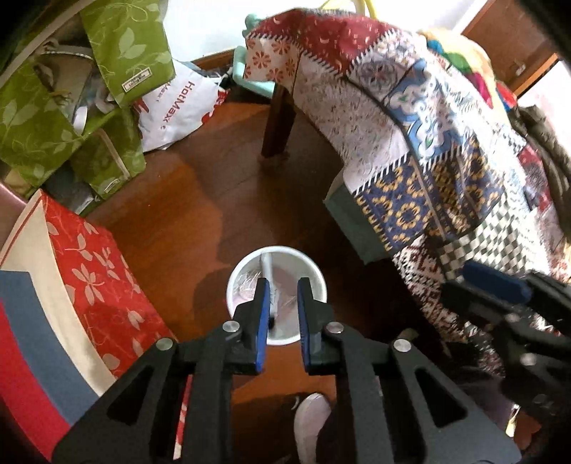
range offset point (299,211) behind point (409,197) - 375 mm
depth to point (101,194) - 495 mm
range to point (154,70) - 268 mm
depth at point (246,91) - 744 mm
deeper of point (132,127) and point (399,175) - point (132,127)
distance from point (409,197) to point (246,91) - 771 mm
